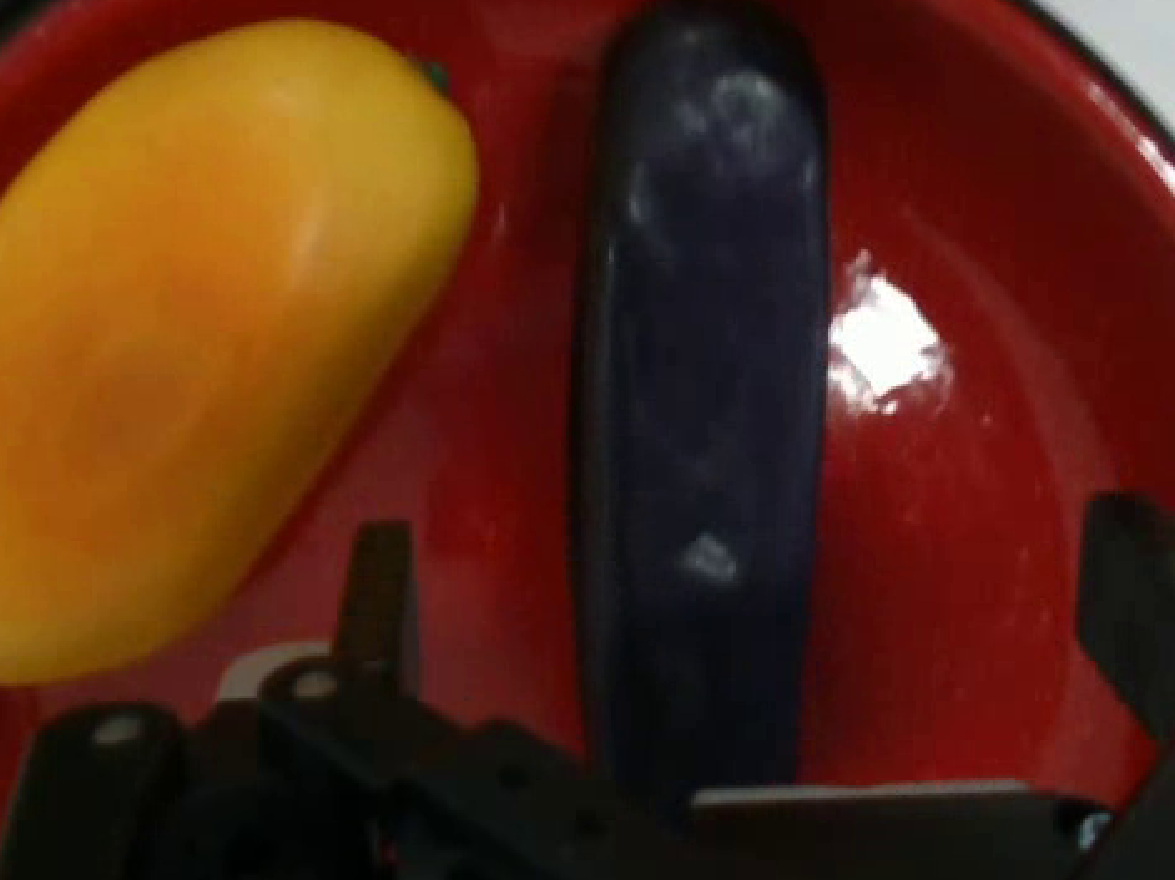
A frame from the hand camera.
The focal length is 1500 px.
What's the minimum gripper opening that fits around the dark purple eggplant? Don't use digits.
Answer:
Four centimetres
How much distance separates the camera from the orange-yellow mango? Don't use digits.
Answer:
Twenty-one centimetres
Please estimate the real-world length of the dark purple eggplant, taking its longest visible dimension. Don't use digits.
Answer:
Twelve centimetres
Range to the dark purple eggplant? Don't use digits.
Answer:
Twenty-two centimetres
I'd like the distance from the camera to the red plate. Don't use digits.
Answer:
Twenty-two centimetres
